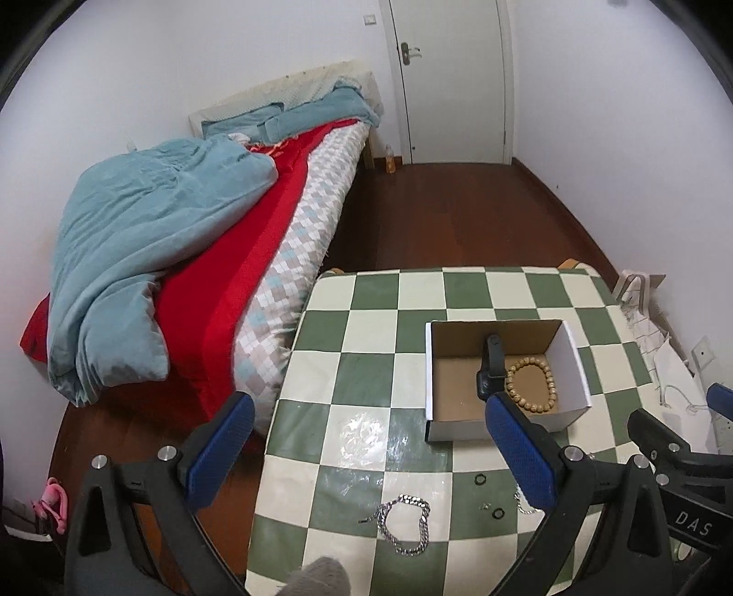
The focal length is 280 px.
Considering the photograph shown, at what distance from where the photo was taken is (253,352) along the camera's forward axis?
0.396m

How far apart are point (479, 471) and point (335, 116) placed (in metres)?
1.869

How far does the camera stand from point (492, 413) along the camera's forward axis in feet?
0.331

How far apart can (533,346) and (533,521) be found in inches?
8.77

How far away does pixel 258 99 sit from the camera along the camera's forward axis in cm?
159.0

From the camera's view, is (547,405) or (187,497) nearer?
(187,497)

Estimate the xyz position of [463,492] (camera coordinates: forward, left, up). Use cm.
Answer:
(24.2, -10.1, -19.4)

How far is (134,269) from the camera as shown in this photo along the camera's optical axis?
0.401m

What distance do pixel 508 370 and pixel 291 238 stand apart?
503 millimetres

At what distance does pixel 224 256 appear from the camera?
0.520 m

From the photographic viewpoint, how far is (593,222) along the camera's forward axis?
3.345ft

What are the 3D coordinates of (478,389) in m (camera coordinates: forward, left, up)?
(0.311, -0.133, -0.094)

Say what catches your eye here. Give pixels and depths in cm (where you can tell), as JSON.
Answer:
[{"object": "checkered table", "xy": [367, 330], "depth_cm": 41.1}, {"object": "heavy silver chain", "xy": [405, 525]}]

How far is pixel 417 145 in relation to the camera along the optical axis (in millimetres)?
1928

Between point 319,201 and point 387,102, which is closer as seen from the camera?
point 319,201

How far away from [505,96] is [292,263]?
2156mm

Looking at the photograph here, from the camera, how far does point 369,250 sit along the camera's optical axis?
1297 mm

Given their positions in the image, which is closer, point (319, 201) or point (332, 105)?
point (319, 201)
